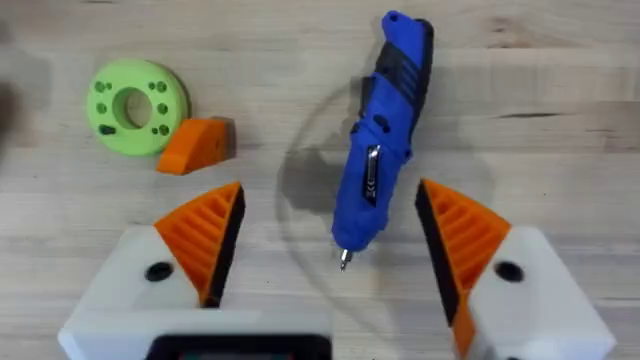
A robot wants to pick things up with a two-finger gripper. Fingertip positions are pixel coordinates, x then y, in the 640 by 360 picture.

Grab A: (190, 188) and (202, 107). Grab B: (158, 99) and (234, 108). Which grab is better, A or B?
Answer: A

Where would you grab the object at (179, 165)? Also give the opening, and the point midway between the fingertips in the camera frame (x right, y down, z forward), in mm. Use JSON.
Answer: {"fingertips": [[190, 109], [194, 187]], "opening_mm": 63, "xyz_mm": [-106, -21, 294]}

